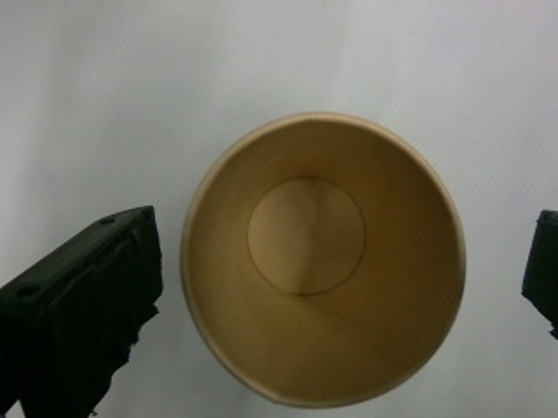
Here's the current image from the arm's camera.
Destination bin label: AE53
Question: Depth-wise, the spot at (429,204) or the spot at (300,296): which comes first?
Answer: spot at (429,204)

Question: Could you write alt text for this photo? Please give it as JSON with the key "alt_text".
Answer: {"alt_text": "Looking down into an empty brown paper cup between two black gripper fingers on a pale surface"}

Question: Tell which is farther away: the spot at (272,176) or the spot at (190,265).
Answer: spot at (272,176)

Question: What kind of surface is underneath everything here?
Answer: It is a plain, pale whitish-grey surface.

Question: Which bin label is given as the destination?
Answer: AE53

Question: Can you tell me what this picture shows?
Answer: A view from above into an empty tan paper cup on a pale surface, with dark gripper fingers on either side.

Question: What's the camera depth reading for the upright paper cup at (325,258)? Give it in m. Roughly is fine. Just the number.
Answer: 0.17

